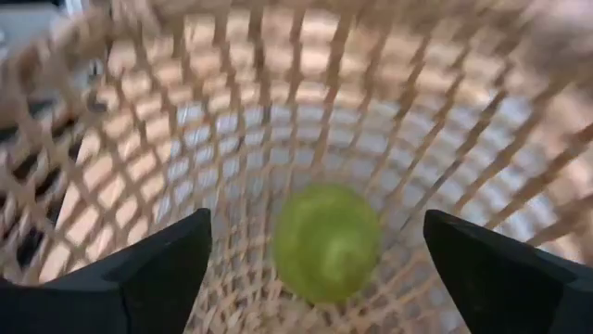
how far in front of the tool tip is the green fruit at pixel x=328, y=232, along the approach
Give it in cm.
About 7.9 cm.
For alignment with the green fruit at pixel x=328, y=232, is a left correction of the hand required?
No
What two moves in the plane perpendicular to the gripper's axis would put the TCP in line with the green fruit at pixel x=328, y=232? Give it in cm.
Right by 1.2 cm and down by 5.5 cm.
